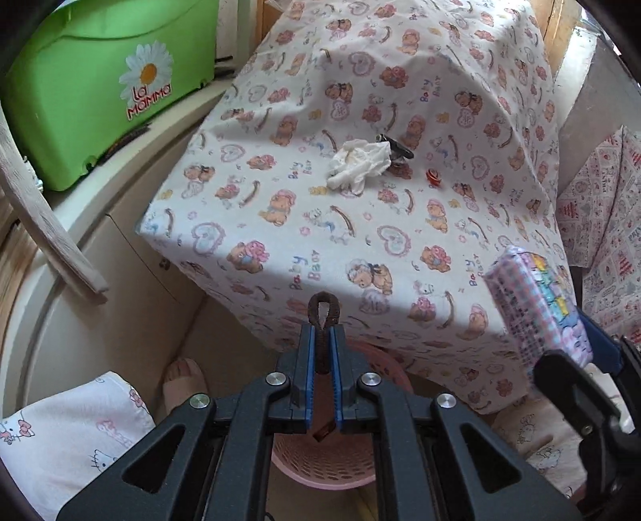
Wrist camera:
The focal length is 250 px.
[request] How far off is the point at (x=162, y=147) from whoever took this picture (cm)? Roughly is fine. Say it as you would aloud.
[reply] twenty-seven centimetres
[request] In this picture, how far from the camera is the point at (x=287, y=279) (cm)? Roughly is fine. Say it as you would aloud.
[reply] nineteen centimetres
[request] Depth check: which is nearer the camera, the point at (x=361, y=458) or the point at (x=393, y=199)?
[reply] the point at (x=393, y=199)
[request] What's the distance from my viewpoint to the point at (x=125, y=352) (cm)? Roughly is fine. Say it as you would aloud.
[reply] thirty centimetres
